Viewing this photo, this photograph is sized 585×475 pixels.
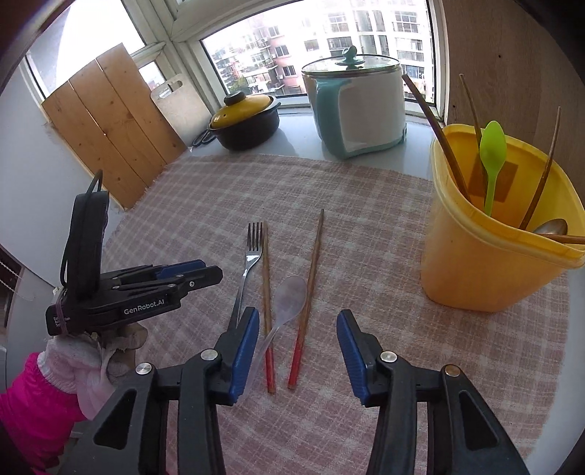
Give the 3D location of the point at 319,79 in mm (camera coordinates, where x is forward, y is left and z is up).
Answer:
(245, -36, 244)

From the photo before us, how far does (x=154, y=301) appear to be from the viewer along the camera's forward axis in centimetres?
14.2

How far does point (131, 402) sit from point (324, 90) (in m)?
0.339

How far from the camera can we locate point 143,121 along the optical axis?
43.7cm

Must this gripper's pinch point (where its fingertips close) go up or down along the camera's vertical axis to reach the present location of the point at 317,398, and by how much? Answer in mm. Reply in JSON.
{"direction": "down", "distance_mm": 101}

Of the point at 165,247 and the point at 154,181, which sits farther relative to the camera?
the point at 154,181

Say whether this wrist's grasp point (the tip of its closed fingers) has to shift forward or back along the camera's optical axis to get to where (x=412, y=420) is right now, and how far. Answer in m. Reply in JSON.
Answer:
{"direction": "back", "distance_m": 0.085}

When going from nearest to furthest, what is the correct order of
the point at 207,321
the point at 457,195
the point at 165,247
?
the point at 457,195
the point at 207,321
the point at 165,247

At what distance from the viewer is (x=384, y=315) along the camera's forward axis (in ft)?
0.677

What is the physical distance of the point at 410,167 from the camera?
0.303 m

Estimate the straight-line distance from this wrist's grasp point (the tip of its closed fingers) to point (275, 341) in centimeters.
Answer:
11.2

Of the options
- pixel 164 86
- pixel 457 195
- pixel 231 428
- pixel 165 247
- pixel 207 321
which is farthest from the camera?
pixel 164 86

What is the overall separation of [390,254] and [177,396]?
0.238 m

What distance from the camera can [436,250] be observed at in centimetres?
15.0

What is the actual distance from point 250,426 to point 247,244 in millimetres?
226

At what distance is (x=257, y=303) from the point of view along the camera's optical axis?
254 millimetres

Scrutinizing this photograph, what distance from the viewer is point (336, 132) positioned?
0.274m

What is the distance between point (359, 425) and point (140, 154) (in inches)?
28.80

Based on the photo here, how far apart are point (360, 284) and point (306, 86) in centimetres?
31.4

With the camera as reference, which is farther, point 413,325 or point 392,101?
point 392,101

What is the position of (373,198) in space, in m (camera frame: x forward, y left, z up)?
(0.285, -0.106, 0.074)

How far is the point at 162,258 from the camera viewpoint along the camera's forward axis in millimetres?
346

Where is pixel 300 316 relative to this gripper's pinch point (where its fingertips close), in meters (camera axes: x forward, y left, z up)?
(0.100, -0.006, -0.030)

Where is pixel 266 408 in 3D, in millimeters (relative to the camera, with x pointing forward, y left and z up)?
(187, 28, -156)

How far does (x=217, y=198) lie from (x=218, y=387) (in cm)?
36.5

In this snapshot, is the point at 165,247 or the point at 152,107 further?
the point at 152,107

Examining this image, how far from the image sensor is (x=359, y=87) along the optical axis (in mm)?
236
